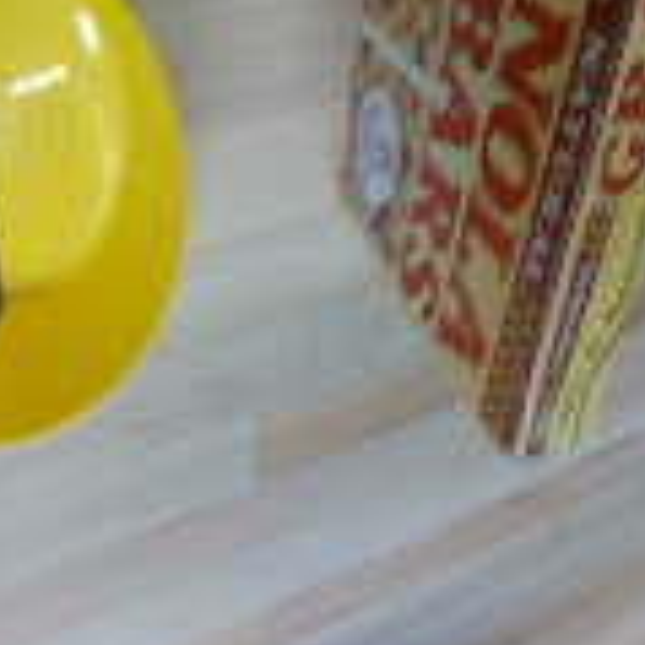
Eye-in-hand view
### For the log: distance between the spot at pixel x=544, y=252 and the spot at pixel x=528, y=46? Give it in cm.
4.3

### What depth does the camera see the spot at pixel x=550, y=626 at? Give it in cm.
53.8

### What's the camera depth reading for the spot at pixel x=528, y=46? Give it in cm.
18.9

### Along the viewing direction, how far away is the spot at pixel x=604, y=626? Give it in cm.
57.9

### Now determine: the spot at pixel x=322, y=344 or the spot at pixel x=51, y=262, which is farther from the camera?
spot at pixel x=322, y=344

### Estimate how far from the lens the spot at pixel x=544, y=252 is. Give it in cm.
18.9

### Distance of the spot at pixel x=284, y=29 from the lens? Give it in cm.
25.3

